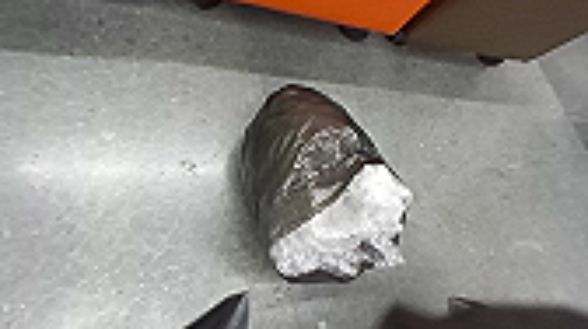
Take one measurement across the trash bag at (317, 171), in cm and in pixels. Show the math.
True size ~ 39.6 cm
Edge pixels: (281, 88), (361, 271)
Size in pixels = sqrt((361 - 281)**2 + (271 - 88)**2) = 200 px
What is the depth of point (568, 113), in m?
1.421
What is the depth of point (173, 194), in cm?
64.2
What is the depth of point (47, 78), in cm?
61.1
